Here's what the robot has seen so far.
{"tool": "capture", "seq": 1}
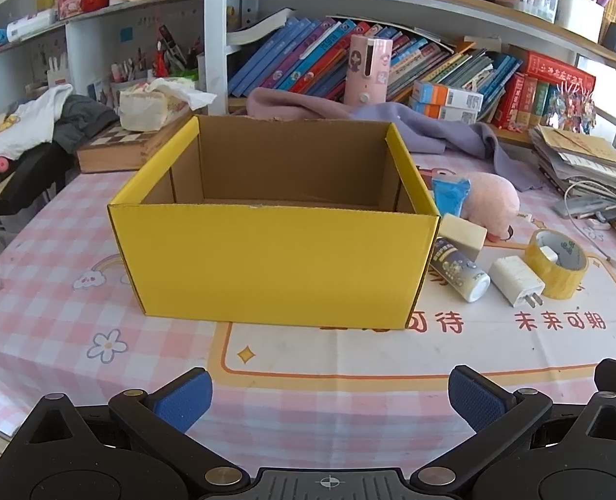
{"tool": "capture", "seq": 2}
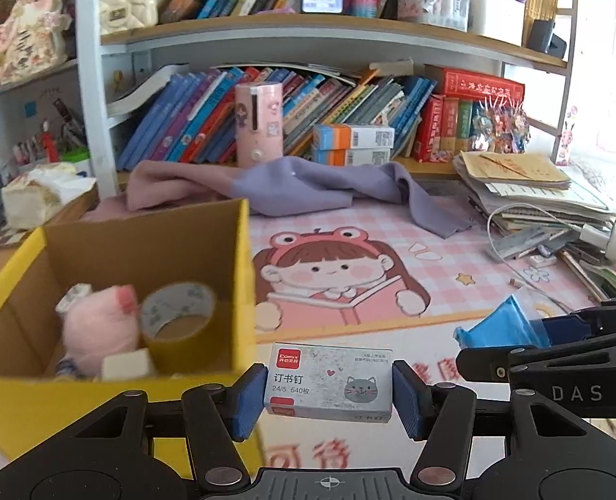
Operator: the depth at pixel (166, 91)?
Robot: Seen from the camera, pixel (166, 91) lies at a depth of 62.4 cm.
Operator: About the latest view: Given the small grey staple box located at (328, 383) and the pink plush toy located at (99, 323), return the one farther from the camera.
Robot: Given the small grey staple box located at (328, 383) and the pink plush toy located at (99, 323), the farther one from the lens is the pink plush toy.
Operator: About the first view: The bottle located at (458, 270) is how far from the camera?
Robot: The bottle located at (458, 270) lies at roughly 33.1 cm from the camera.
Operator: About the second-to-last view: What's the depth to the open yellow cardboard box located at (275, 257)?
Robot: The camera sees the open yellow cardboard box located at (275, 257) at a depth of 25.7 cm.
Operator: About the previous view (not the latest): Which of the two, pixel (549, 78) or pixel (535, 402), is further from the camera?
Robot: Comparing pixel (535, 402) and pixel (549, 78), the more distant object is pixel (549, 78).
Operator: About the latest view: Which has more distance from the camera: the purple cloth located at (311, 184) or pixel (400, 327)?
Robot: As for pixel (400, 327) and the purple cloth located at (311, 184), the farther away is the purple cloth located at (311, 184).
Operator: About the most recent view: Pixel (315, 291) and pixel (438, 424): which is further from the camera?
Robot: From the camera's viewpoint, the farther of pixel (315, 291) and pixel (438, 424) is pixel (315, 291).
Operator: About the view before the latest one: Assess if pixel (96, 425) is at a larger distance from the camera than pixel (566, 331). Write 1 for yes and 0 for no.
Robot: 0
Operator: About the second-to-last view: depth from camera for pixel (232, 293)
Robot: Measured from the camera, pixel (232, 293) is 28.1 cm away.
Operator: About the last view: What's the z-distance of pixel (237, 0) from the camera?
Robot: In camera coordinates, pixel (237, 0) has a depth of 54.8 cm.
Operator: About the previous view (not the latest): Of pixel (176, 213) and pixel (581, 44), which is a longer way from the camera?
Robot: From the camera's viewpoint, the farther of pixel (176, 213) and pixel (581, 44) is pixel (581, 44).
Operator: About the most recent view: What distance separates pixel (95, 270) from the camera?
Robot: From the lens, pixel (95, 270) is about 34.5 cm away.
